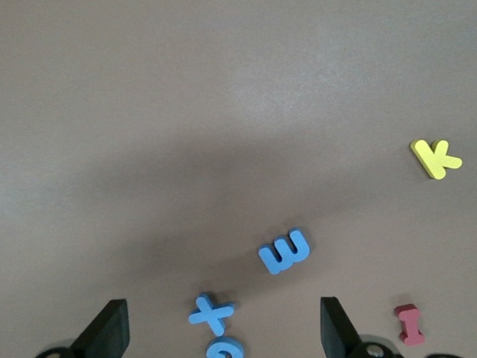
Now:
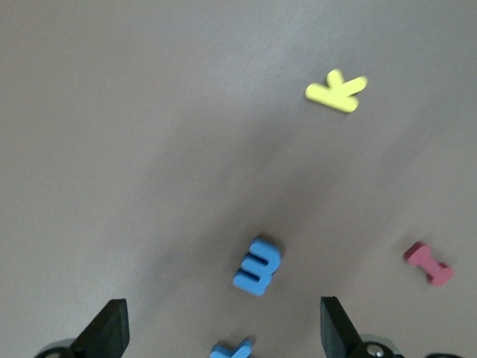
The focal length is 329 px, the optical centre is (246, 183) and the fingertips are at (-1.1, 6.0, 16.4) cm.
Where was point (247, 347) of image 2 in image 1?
[231, 308]
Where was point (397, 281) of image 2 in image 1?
[378, 324]
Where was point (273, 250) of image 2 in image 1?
[306, 244]
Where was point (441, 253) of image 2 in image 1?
[424, 322]
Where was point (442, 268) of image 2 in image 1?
[418, 333]
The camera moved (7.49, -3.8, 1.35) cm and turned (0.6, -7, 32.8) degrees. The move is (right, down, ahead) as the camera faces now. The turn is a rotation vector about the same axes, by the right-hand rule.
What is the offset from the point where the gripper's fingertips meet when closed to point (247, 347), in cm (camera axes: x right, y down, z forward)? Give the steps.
In image 1: (231, 308)
Lens distortion: small
Corrected for the turn = (231, 308) rotated by (-0.6, 7, -32.8) degrees = (342, 290)
Disparity in x = 342 - 247 = 95 px
Pixels from centre = 342 - 246 = 96 px
Depth = (focal length * move right - pixels from centre * move ahead) / disparity = (329 * 7.49 - 96 * 1.35) / 95 = (2464.21 - 129.6) / 95 = 2334.61 / 95 = 24.6 cm
Right of the camera = (x - centre x) * depth / focal length = (247 - 246) * 24.6 / 329 = 0.1 cm
Down from the camera = (y - centre y) * depth / focal length = (347 - 183) * 24.6 / 329 = 12.3 cm
Offset = (right, down, depth) - fingertips = (0.1, 12.3, 24.6) - (-1.1, 6.0, 16.4) = (1.2, 6.3, 8.2) cm
If I closed now, would that point be between the fingertips? no
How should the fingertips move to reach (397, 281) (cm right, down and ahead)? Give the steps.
In image 1: (378, 324)
Lens distortion: small
Corrected for the turn = (378, 324) rotated by (-0.6, 7, -32.8) degrees = (488, 225)
Disparity in x = 488 - 397 = 91 px
Pixels from centre = 488 - 246 = 242 px
Depth = (focal length * move right - pixels from centre * move ahead) / disparity = (329 * 7.49 - 242 * 1.35) / 91 = (2464.21 - 326.7) / 91 = 2137.51 / 91 = 23.5 cm
Right of the camera: about 10.9 cm
Down from the camera: about 7.1 cm
Offset = (right, down, depth) - fingertips = (10.9, 7.1, 23.5) - (-1.1, 6.0, 16.4) = (12.0, 1.1, 7.1) cm
If I closed now, would that point be between the fingertips? no
